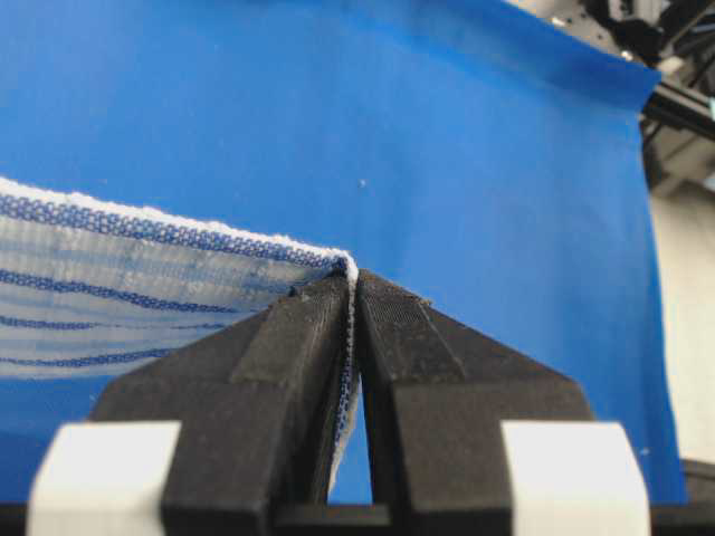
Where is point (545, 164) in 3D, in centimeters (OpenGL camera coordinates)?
(11.9, 5.8, -42.0)

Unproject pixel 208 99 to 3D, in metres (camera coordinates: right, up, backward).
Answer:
(-0.065, 0.078, -0.339)

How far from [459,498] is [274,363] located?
3.6 centimetres

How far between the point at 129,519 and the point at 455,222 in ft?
1.03

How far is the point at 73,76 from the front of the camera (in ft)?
1.03

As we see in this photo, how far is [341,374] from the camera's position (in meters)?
0.15

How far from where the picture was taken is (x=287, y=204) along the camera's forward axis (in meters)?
0.33

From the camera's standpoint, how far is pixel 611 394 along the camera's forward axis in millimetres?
368

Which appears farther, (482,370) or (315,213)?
(315,213)

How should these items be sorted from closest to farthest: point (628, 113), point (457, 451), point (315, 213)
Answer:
point (457, 451) → point (315, 213) → point (628, 113)

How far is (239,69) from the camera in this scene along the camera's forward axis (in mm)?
354

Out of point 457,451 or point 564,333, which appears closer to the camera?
point 457,451

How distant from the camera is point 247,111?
34.6cm

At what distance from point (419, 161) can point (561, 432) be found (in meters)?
0.31

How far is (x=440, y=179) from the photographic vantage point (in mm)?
380

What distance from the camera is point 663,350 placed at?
1.300 feet

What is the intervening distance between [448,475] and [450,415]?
12 millimetres

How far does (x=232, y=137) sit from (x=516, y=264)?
0.16 meters

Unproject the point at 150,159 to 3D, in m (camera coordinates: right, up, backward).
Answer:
(-0.086, 0.046, -0.314)

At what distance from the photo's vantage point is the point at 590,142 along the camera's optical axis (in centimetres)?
44.6

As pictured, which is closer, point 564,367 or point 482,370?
point 482,370

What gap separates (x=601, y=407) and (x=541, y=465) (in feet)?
1.02

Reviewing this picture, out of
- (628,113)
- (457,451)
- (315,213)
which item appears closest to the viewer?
(457,451)
